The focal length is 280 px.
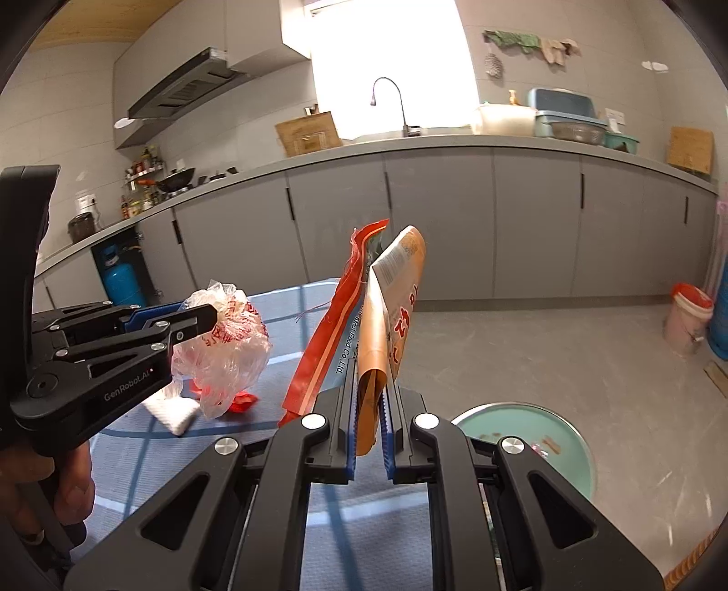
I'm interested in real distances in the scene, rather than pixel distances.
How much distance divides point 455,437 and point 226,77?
215.0cm

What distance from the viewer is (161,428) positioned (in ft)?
0.771

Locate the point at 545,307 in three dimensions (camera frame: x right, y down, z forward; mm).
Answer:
(841, 37, 1112)

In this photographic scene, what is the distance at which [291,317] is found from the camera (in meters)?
0.425

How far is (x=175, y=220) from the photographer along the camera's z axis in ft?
4.354

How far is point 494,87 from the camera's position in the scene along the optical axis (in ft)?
3.637

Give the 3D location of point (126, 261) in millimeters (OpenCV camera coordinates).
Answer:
(-1716, -273, 1470)

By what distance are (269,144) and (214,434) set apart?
1.810 metres

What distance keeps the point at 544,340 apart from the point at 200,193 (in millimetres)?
1755

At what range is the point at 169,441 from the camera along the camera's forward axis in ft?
0.718

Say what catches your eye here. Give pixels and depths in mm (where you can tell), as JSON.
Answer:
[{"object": "green bin", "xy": [578, 450], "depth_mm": 240}, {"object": "orange snack wrapper", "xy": [391, 318]}, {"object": "crumpled plastic bag", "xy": [228, 350], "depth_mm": 165}, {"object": "blue checked tablecloth", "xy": [291, 318], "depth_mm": 422}]

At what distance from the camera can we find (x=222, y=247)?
134.6 centimetres

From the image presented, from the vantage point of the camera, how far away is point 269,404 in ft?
0.879

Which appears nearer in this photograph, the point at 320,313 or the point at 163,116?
the point at 320,313

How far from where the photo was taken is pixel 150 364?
89 mm

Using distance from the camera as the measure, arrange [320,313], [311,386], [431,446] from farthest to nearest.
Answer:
[320,313]
[311,386]
[431,446]

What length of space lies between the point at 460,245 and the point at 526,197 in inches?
13.69

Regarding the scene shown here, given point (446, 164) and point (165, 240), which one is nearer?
point (446, 164)
